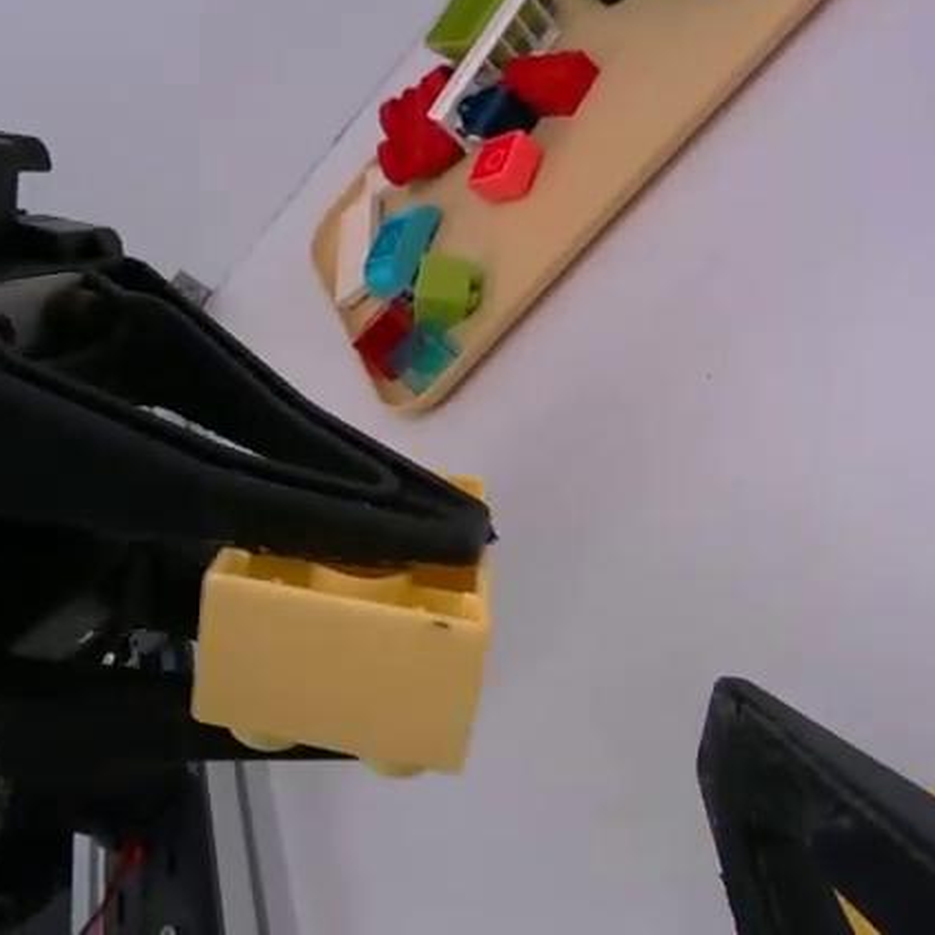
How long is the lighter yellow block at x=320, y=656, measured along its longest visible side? Approx. 31 millimeters
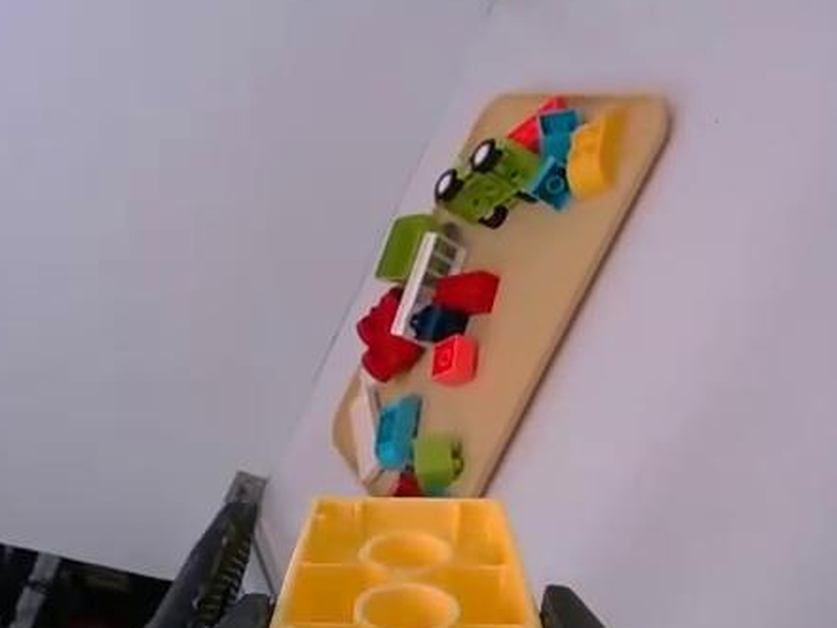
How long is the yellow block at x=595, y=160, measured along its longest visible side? Approx. 57 millimeters
